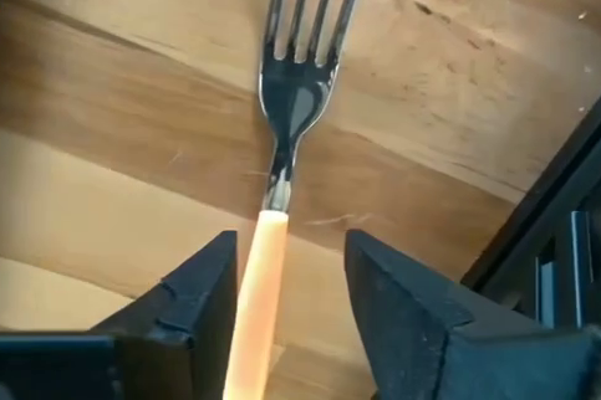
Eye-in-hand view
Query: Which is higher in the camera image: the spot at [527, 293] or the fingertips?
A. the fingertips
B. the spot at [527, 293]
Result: A
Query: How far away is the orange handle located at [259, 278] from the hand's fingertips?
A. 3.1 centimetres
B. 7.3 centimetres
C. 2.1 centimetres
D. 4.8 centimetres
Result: D
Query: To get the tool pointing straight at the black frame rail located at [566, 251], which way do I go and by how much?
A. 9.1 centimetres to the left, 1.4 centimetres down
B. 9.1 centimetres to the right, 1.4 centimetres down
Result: B
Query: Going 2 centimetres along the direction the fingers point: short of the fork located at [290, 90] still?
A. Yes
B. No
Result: A
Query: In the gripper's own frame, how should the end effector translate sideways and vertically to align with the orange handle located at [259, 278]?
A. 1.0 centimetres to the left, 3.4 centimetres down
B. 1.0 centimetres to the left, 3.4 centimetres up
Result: A
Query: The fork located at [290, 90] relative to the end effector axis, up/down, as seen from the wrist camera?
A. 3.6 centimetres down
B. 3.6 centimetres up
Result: B
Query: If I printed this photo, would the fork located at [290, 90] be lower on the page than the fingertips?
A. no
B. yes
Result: A
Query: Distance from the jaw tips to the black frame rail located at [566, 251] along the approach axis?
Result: 1.9 centimetres.
